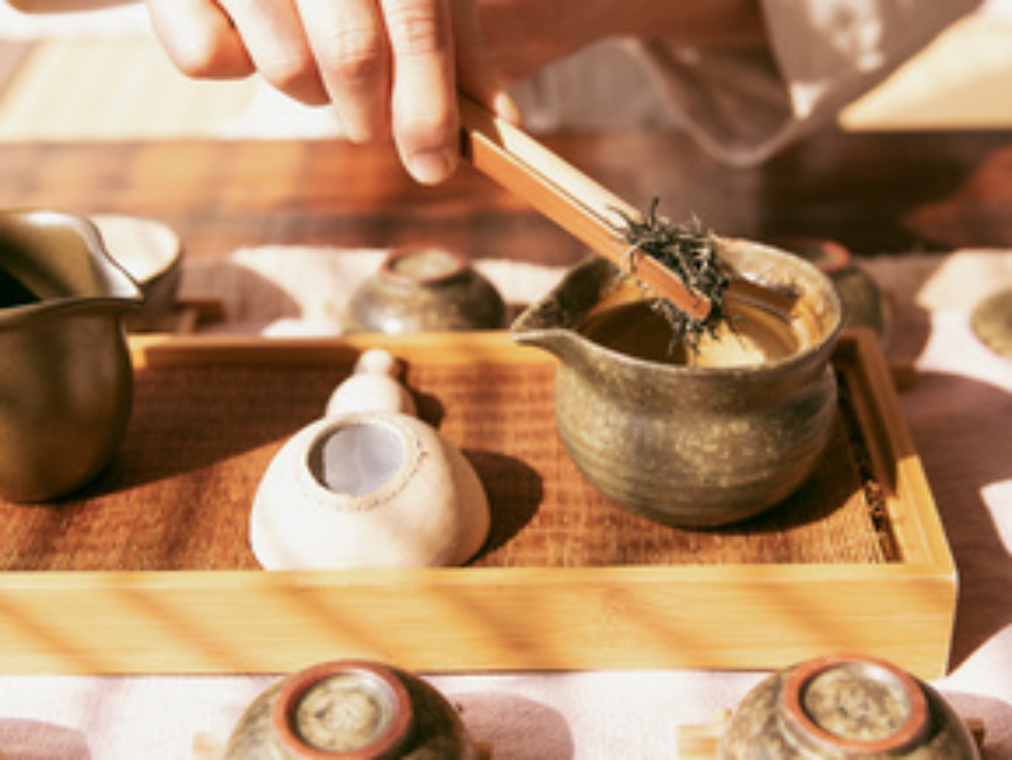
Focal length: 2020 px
Before I do anything, I need to know how wide the ceramic tea bowl at 695,397 is.
85 millimetres.

So how far away from us is the bamboo tea tray at 218,607 in this picture?
589 millimetres.

From this vantage point, how far off is the ceramic tea bowl at 695,397?
585 millimetres.

distance camera the brown ceramic cup at 12,348
592 millimetres.

